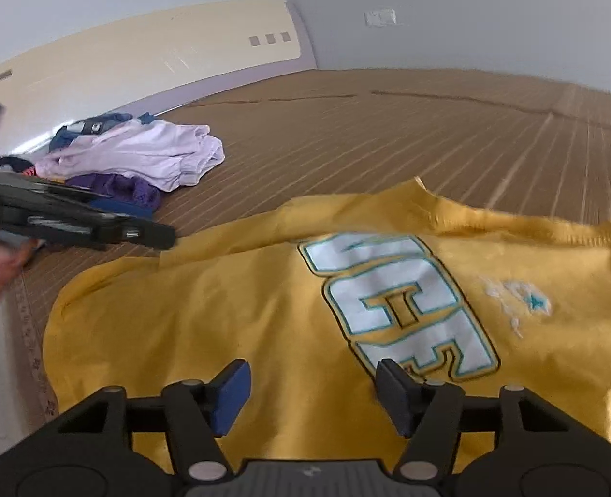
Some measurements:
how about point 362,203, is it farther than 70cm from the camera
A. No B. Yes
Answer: A
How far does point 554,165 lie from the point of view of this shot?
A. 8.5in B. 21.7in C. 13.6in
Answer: C
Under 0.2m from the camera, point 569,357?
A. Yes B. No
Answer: A
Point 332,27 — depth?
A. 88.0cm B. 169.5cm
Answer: B
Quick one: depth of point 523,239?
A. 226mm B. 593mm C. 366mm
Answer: A
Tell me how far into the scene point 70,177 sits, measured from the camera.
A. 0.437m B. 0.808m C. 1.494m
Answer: A
